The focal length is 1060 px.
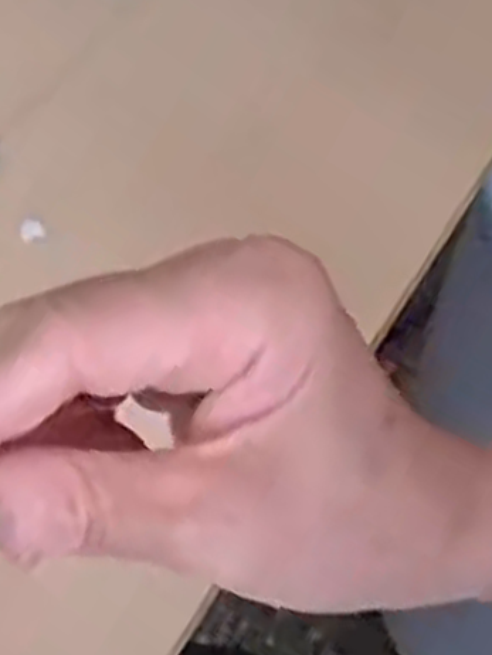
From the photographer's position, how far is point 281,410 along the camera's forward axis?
8.65 inches

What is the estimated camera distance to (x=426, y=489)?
0.238 meters

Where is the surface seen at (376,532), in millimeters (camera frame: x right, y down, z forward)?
(28, 44, 235)

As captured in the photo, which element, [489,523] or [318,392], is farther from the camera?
[489,523]

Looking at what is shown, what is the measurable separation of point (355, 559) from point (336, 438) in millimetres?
31

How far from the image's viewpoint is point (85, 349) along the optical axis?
205 millimetres

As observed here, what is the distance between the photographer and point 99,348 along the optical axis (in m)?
0.207

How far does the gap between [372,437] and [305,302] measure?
0.032 meters

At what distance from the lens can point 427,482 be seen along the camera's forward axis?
238mm

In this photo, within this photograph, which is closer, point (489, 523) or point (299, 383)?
point (299, 383)

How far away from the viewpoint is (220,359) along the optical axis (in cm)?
21.7

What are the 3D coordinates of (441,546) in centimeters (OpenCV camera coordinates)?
(4.4, 4.9, 24.9)

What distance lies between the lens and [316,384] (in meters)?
0.222

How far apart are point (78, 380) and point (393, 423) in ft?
0.227

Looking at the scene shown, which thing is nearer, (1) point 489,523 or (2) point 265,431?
(2) point 265,431

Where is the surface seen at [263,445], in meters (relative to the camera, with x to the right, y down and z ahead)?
(0.003, 0.024, 0.219)

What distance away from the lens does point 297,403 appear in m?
0.220

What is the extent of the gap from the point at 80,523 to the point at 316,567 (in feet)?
0.178

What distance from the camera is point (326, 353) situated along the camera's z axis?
222mm

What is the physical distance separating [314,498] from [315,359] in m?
0.028

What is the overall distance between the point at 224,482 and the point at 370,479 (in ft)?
0.105
